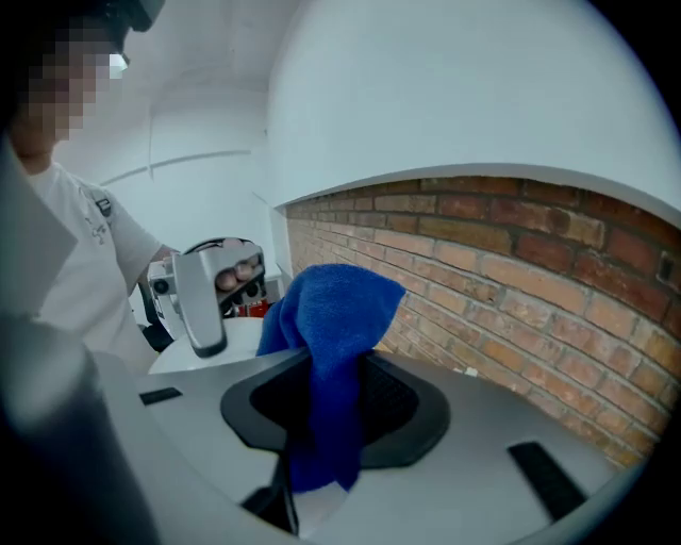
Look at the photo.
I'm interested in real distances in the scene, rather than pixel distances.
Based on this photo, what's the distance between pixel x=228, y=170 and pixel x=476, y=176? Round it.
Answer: 223 cm
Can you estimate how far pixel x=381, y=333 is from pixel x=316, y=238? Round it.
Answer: 105 cm
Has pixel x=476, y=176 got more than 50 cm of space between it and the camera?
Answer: no
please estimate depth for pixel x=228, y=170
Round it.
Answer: 147 cm
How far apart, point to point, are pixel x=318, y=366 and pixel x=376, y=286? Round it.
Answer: 6 cm
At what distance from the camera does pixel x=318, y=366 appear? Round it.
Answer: 9 cm
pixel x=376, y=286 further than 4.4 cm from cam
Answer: yes
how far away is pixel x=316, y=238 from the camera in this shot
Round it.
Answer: 110 cm
